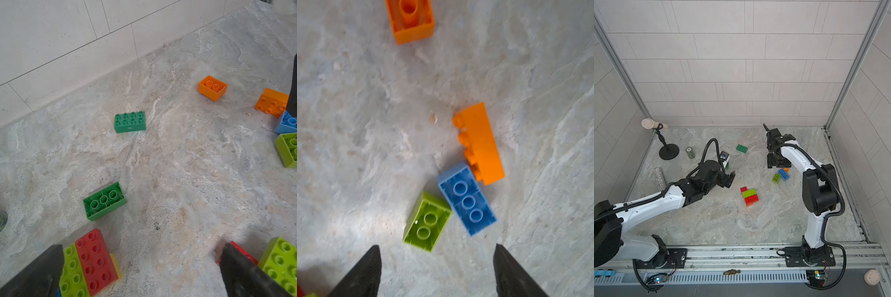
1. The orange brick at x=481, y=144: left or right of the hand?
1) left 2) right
2
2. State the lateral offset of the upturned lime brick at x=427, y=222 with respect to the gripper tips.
left by 0.008 m
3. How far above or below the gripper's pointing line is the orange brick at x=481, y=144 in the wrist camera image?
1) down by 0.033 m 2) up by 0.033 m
2
